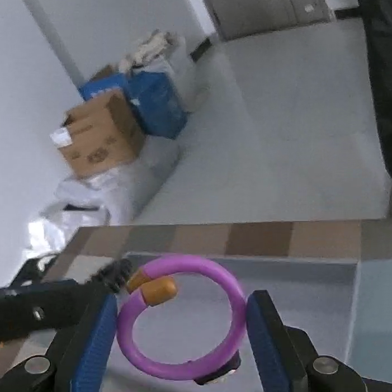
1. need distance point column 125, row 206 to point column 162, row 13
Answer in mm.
1398 mm
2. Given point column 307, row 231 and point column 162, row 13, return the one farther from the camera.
point column 162, row 13
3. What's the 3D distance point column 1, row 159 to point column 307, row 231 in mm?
1075 mm
